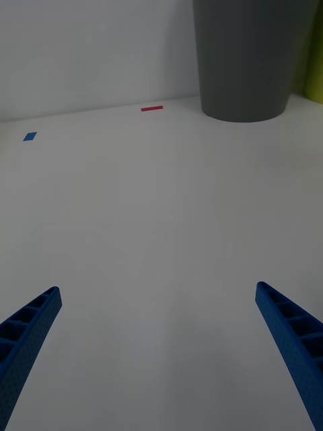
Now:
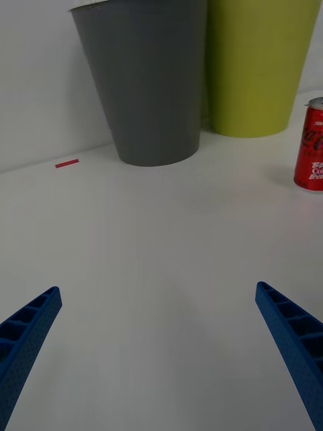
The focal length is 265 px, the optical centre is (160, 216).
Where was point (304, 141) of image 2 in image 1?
out of view
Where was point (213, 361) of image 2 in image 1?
[258, 282]
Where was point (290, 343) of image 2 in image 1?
on the gripper
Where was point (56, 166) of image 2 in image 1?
[141, 110]
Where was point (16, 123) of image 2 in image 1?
[116, 64]
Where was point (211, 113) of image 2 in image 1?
[308, 76]
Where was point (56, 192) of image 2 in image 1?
[142, 131]
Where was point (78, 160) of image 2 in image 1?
[162, 107]
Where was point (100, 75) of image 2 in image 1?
[204, 22]
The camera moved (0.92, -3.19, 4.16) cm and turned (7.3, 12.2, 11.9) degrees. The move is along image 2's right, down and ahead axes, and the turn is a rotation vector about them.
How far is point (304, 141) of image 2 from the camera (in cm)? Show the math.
Match in image 1: out of view, so can't triangulate
Depth by eye ≈ 31.2 cm
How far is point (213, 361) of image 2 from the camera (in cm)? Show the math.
Match in image 1: (258, 282)
Lens distortion: small
Without the rotation = (258, 282) rotated by (-7.3, -12.2, -11.9) degrees = (215, 298)
Disparity in y = 298 − 361 = -63 px
Pixels from centre = 298 − 216 = 82 px
Depth = (focal length × move down − pixels from centre × move ahead) / disparity = (265 × (-3.19) − 82 × 4.16) / (-63) = (-845.35 − 341.12) / (-63) = -1186.47 / (-63) = 18.8 cm
